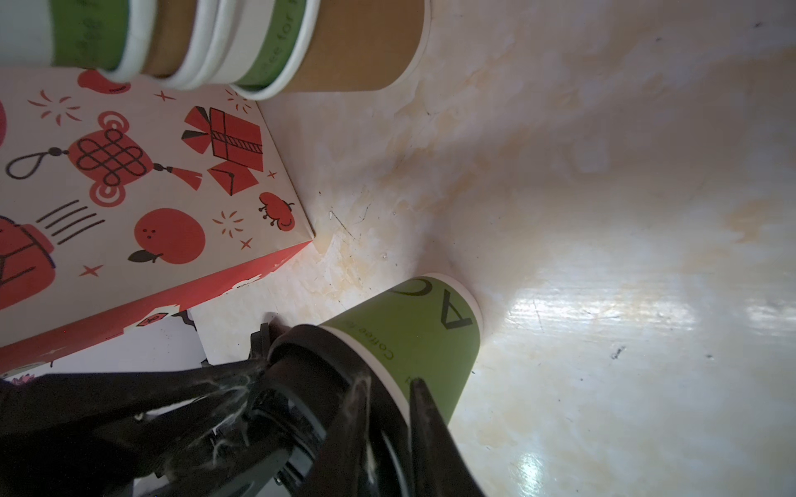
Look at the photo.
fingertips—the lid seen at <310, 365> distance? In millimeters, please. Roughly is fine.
32 millimeters
